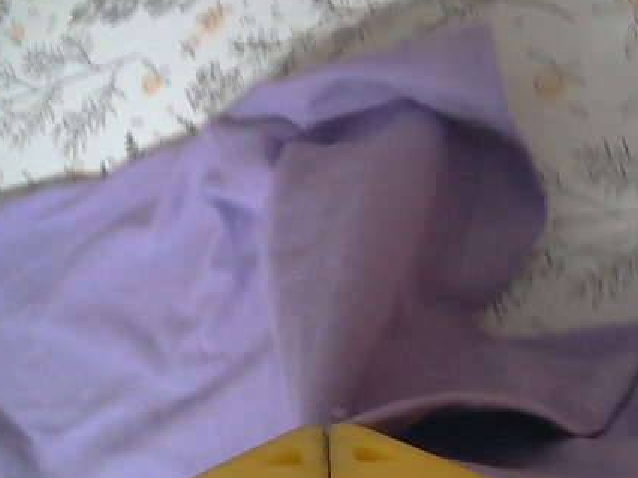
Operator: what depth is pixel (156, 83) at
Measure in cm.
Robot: ~27.5 cm
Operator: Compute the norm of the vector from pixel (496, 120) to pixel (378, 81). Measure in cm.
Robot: ~4.1 cm
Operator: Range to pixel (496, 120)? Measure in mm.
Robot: ~188 mm
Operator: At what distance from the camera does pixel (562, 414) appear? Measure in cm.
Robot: ~16.3 cm
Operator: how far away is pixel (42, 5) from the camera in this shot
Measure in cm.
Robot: ~31.8 cm
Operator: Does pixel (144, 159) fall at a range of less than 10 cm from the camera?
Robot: no
